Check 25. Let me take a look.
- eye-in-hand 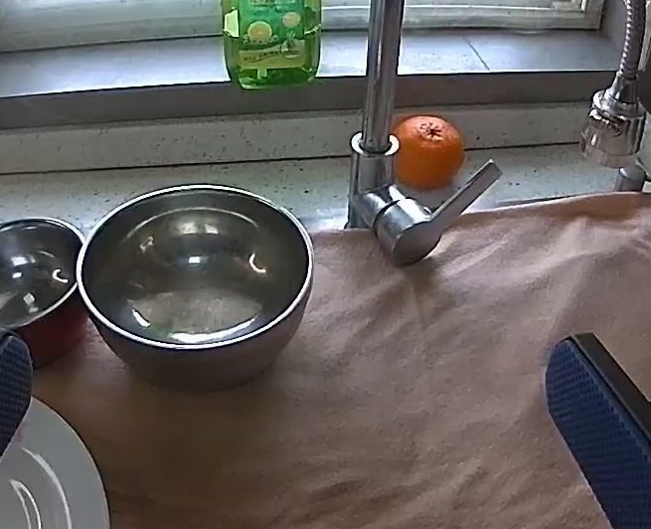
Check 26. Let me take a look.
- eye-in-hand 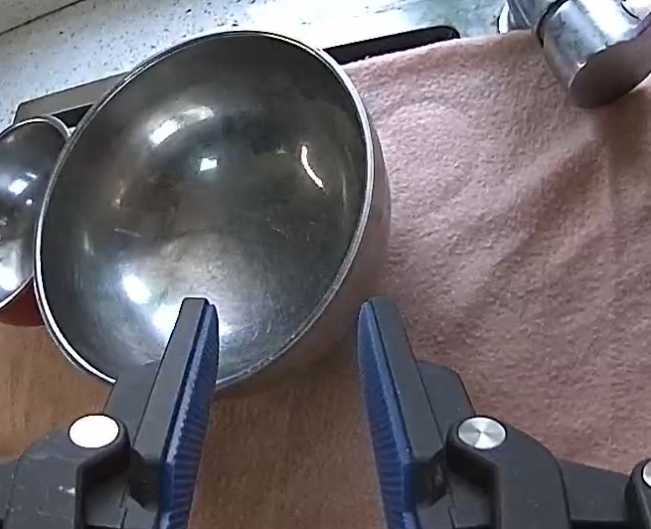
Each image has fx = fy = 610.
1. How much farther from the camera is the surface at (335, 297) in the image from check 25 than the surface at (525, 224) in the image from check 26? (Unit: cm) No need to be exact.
20 cm
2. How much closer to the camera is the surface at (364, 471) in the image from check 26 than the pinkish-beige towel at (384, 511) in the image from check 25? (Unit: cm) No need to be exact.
9 cm
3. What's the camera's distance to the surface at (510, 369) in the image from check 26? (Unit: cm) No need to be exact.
~22 cm
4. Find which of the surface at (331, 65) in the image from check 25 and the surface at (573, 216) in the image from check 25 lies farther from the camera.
the surface at (331, 65) in the image from check 25
